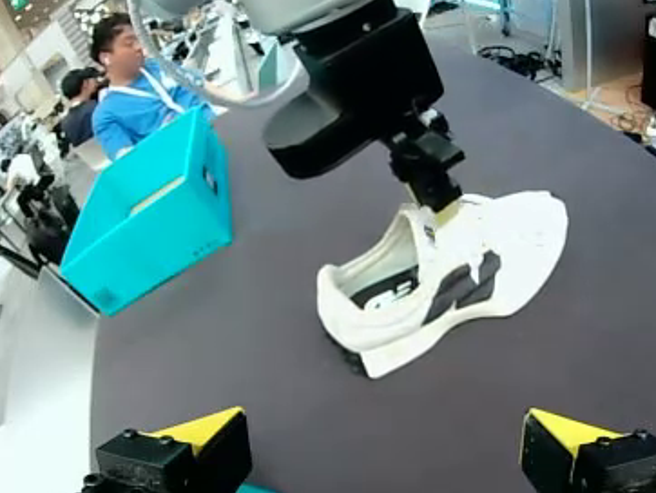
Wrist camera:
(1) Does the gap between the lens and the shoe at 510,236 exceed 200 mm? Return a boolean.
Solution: True
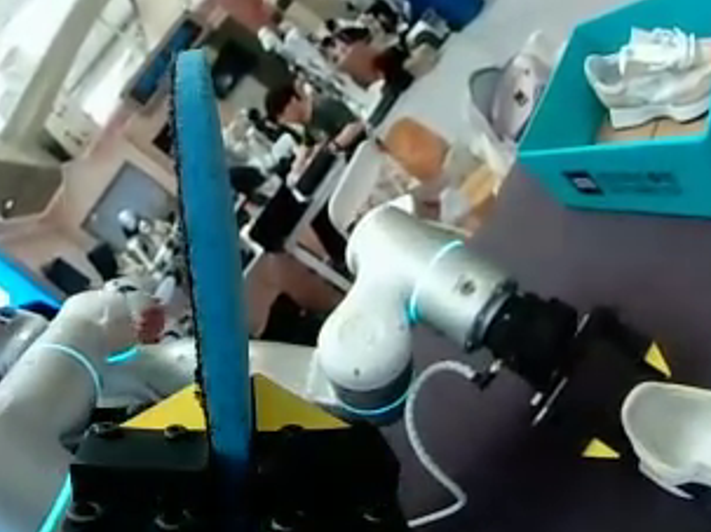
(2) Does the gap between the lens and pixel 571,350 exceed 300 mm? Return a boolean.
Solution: True
